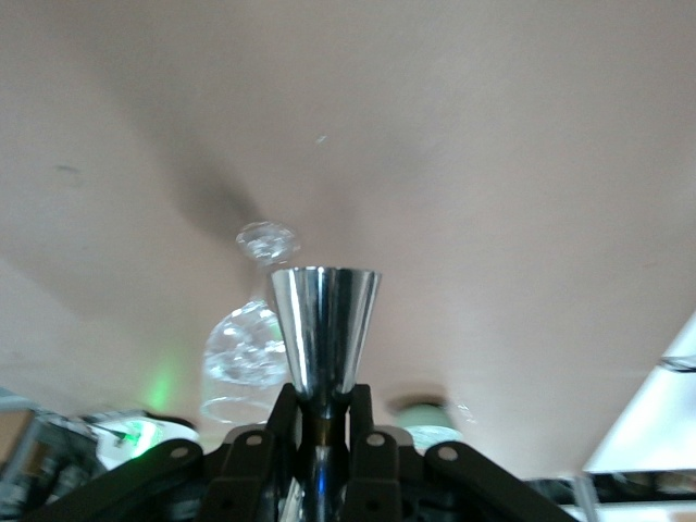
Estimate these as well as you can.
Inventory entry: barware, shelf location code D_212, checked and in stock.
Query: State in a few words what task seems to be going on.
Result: Handling a metal jigger
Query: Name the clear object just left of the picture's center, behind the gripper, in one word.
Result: Glass
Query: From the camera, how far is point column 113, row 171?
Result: About 40.2 centimetres from the camera.
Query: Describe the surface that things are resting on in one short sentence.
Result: Things are on a plain, pale, off-white surface.
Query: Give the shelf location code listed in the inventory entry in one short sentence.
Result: The shelf location code is D_212.
